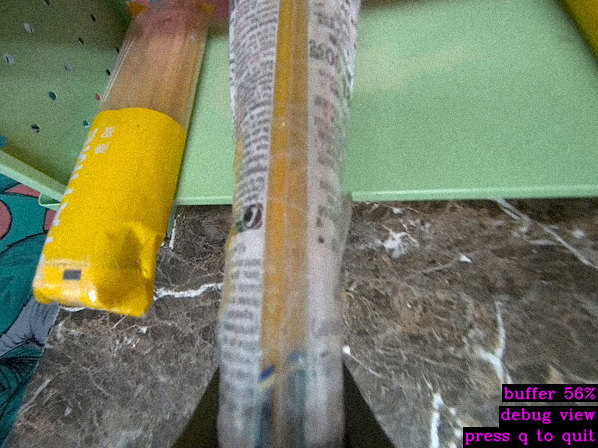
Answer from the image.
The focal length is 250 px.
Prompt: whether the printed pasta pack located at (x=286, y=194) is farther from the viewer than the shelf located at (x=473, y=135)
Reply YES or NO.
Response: NO

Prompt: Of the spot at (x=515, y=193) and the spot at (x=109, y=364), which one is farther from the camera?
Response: The spot at (x=109, y=364) is more distant.

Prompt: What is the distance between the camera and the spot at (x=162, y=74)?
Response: It's roughly 186 mm from the lens.

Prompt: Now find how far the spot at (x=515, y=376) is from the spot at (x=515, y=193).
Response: Somewhere around 160 mm.

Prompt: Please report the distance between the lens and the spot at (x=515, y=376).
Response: 224 mm, roughly.

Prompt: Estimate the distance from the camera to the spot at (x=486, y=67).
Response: Roughly 178 mm from the viewpoint.

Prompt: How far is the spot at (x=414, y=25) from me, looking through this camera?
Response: Close to 199 mm.

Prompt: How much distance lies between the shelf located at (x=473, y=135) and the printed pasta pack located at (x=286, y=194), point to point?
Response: It's about 153 mm.

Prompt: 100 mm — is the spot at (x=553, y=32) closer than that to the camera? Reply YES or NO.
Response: NO

